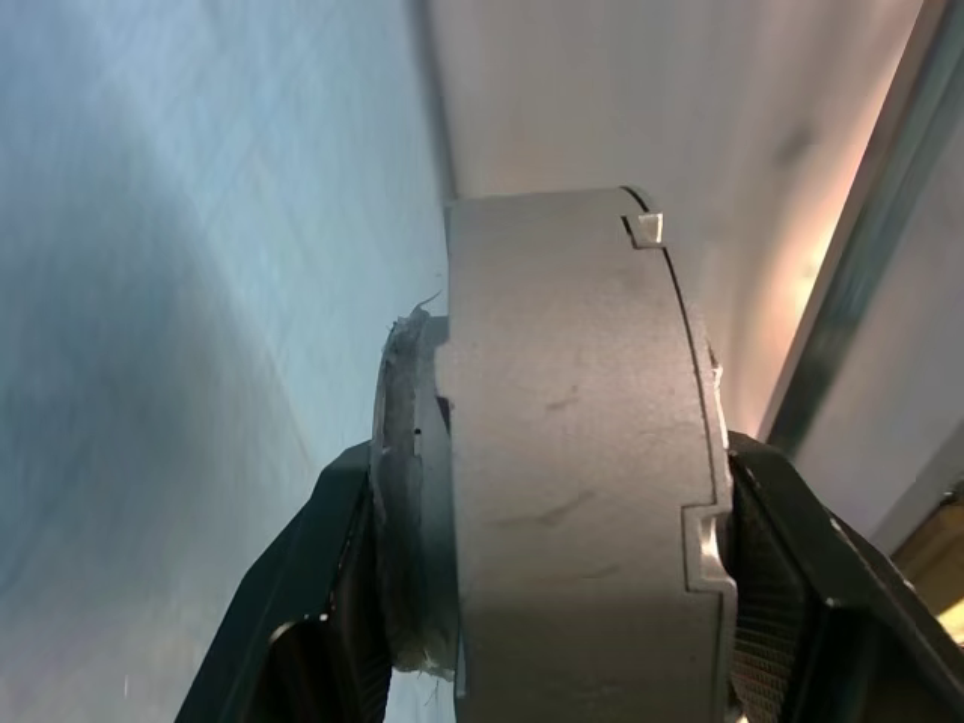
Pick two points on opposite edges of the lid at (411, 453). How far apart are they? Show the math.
True span ≈ 5.0 cm
Opposite edges: (406, 317), (419, 669)
Span in the image = √((419 − 406)² + (669 − 317)²) = 352 px
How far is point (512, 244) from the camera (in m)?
0.083
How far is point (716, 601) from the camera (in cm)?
6.4
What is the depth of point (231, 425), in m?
0.181
